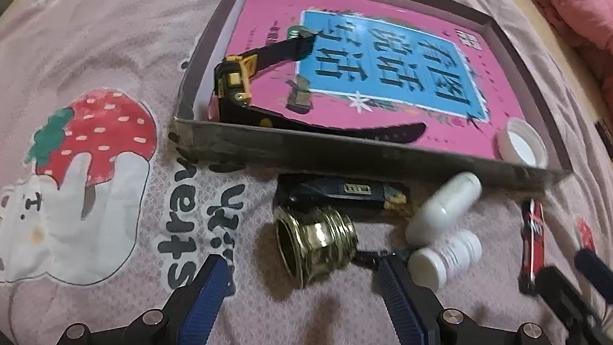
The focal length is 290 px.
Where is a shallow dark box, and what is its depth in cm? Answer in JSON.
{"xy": [357, 157], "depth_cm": 15.8}
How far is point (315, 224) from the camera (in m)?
0.134
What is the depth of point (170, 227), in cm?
14.6
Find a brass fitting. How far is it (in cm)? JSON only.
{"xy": [316, 243], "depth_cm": 13.0}
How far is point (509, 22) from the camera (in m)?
0.334
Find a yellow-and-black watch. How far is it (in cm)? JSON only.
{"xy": [237, 85], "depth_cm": 13.9}
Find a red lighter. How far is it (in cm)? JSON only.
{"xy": [532, 243], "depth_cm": 17.3}
